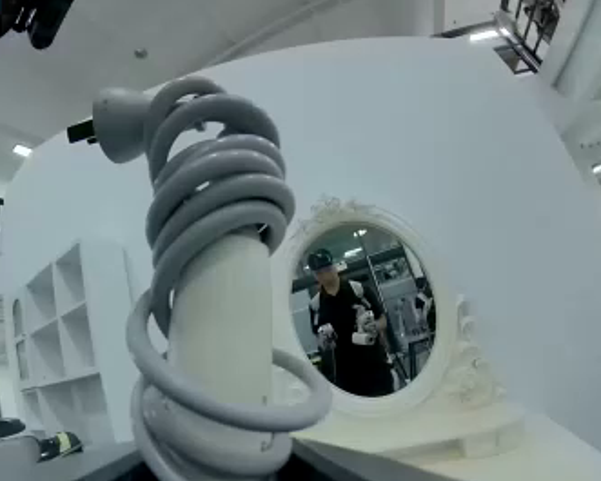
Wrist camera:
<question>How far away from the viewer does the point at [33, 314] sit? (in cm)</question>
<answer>It's roughly 109.6 cm from the lens.</answer>
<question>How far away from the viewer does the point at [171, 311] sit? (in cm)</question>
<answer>It's roughly 8.6 cm from the lens.</answer>
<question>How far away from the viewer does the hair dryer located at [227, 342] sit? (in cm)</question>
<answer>It's roughly 7.9 cm from the lens.</answer>
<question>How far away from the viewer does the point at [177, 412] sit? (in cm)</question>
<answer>It's roughly 6.6 cm from the lens.</answer>
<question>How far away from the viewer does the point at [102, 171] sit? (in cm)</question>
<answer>It's roughly 147.4 cm from the lens.</answer>
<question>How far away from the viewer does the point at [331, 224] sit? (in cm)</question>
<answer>It's roughly 93.1 cm from the lens.</answer>
